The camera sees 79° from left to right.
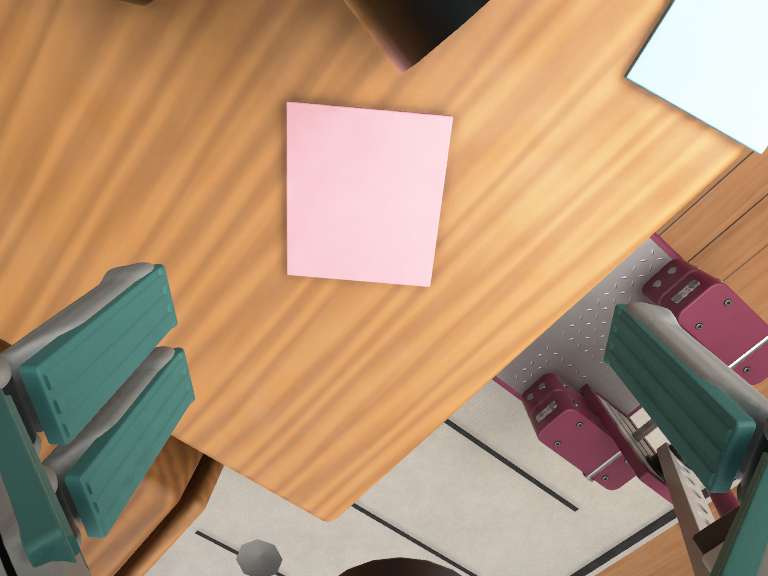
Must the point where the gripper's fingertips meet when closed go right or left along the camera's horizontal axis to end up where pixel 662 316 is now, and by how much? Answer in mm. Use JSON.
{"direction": "right", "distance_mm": 68}

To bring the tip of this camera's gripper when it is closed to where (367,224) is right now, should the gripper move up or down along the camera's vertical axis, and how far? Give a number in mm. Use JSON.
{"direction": "up", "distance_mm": 46}

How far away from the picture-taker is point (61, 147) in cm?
23.6

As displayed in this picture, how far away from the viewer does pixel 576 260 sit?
0.837 feet

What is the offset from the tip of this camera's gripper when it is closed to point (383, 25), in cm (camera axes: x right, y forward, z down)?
(-0.3, 0.2, -8.8)

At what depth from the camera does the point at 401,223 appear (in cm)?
24.5

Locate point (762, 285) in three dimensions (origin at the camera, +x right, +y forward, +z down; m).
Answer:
(1.126, 1.387, -0.007)

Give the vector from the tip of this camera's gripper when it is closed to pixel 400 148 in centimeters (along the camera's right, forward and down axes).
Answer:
(0.5, 9.7, -8.1)

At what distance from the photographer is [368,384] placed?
0.292 meters

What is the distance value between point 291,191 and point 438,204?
76 millimetres

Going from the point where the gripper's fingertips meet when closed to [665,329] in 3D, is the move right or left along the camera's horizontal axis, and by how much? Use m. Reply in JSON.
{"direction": "right", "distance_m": 0.065}

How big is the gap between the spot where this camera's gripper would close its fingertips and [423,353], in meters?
0.154

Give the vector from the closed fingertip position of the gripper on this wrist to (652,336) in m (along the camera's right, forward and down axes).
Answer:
(0.061, -0.021, -0.001)

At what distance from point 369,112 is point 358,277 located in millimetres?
86

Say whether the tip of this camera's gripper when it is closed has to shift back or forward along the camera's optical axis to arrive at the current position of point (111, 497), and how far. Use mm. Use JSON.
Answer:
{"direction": "back", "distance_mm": 31}

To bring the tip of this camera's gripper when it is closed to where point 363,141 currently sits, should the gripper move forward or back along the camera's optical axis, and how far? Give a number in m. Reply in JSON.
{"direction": "forward", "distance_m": 0.096}

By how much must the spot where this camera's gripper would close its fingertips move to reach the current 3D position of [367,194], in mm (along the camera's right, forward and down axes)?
(-11, 106, -61)

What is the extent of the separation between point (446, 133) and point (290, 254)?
103 millimetres

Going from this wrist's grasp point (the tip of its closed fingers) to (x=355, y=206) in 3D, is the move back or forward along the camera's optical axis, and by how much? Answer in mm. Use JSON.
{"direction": "forward", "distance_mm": 109}

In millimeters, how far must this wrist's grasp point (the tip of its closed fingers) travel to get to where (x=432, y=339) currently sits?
149
